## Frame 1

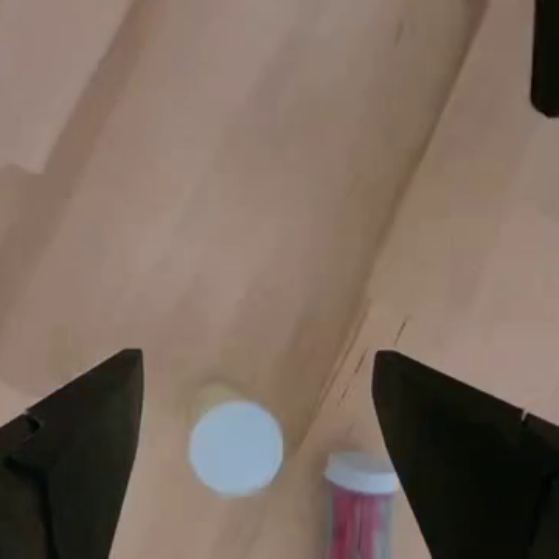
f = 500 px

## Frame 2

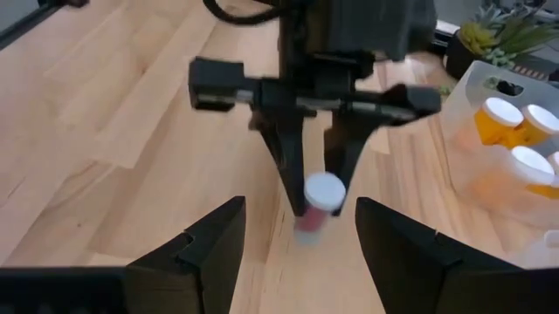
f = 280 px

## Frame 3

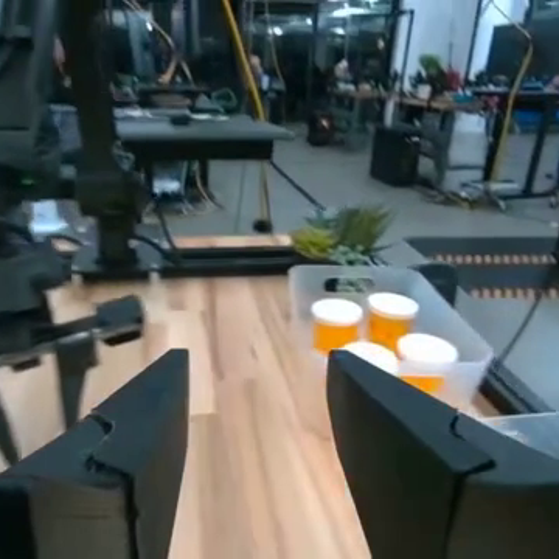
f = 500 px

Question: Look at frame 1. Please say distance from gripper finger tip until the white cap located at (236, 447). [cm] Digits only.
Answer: 3.6

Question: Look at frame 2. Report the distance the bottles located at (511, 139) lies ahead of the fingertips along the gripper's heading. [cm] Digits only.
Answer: 24.4

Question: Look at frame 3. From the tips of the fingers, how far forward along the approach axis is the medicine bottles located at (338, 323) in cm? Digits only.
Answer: 31.8

